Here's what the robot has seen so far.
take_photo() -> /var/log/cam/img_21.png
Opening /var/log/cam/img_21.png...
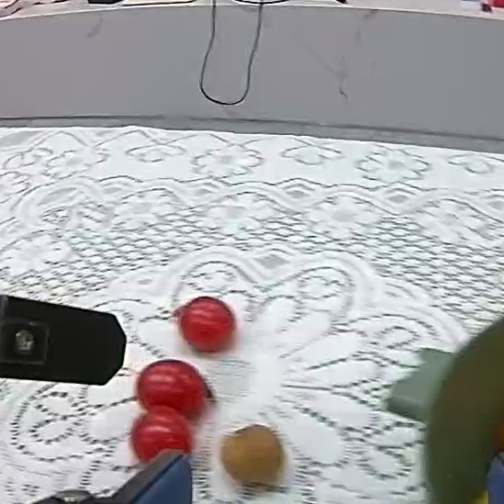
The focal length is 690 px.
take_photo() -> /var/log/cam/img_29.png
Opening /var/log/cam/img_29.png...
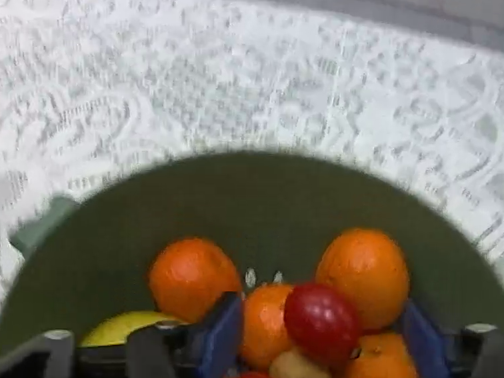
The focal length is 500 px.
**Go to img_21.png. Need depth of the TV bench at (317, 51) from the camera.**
1564 millimeters

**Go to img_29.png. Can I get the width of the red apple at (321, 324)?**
34 millimeters

